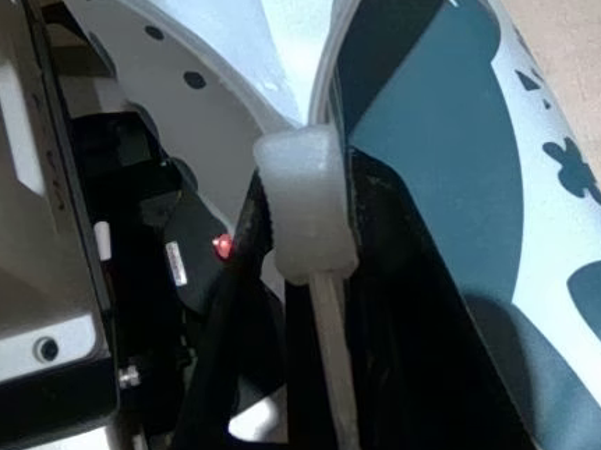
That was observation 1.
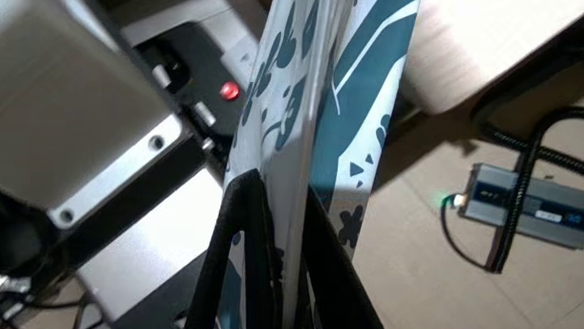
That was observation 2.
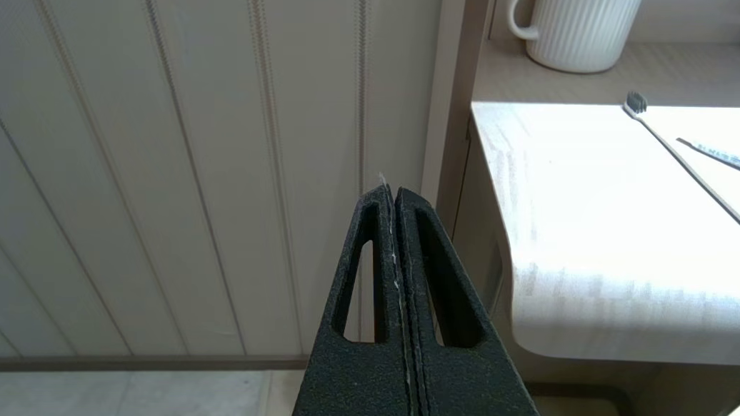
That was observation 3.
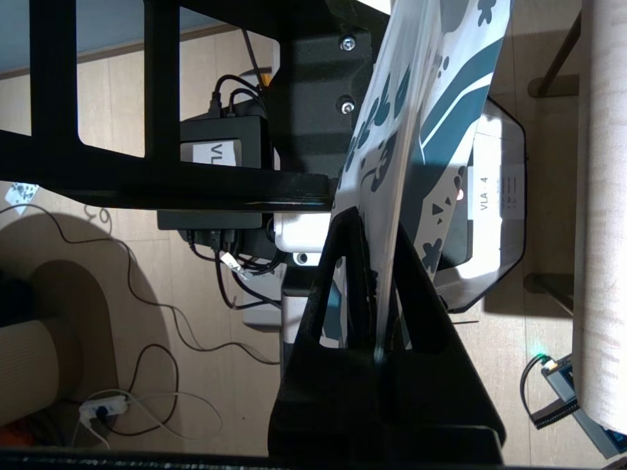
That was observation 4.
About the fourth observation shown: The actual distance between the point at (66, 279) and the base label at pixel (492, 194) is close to 145.2 cm.
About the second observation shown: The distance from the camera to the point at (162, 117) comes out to 40.0 cm.
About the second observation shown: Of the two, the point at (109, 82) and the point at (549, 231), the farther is the point at (549, 231).
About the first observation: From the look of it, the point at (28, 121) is 39.2 cm from the camera.
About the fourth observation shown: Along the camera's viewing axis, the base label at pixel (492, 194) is 77.7 cm out.
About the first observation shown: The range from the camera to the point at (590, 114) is 31.2 cm.
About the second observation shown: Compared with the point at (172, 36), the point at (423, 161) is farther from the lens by 21.5 cm.
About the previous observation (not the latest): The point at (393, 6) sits 49.4 cm from the camera.
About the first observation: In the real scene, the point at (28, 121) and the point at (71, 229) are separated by 5.7 cm, point to point.
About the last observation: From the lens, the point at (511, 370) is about 100.2 cm away.
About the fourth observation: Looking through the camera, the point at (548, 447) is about 97.6 cm away.
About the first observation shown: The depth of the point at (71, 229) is 42.0 cm.
